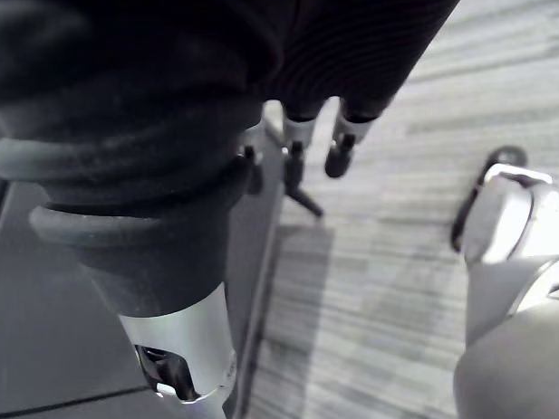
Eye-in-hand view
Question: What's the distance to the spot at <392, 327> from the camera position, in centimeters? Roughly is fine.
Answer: 55 centimeters

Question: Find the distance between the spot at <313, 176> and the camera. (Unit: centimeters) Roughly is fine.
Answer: 73 centimeters

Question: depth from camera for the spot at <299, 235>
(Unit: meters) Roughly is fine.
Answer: 0.71 meters

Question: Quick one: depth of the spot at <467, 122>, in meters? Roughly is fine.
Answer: 0.57 meters

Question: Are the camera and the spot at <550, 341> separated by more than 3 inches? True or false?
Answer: true

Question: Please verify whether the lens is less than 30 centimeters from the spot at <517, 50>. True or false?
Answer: false

